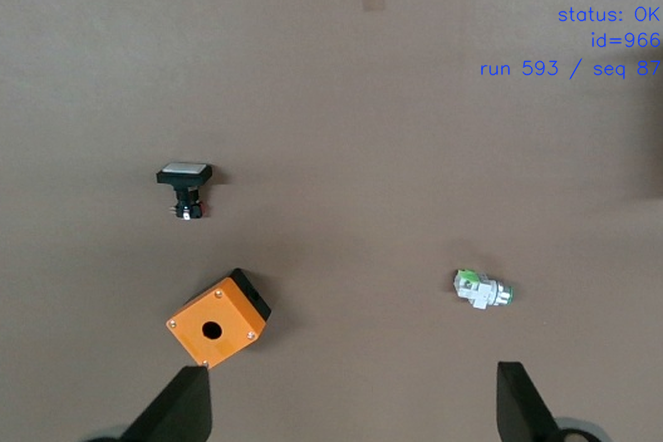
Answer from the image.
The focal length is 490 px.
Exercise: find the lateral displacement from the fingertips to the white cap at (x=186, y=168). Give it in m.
left by 0.21
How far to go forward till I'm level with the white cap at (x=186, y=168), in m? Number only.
0.38
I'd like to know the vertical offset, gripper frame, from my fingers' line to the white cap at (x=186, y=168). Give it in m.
up by 0.05
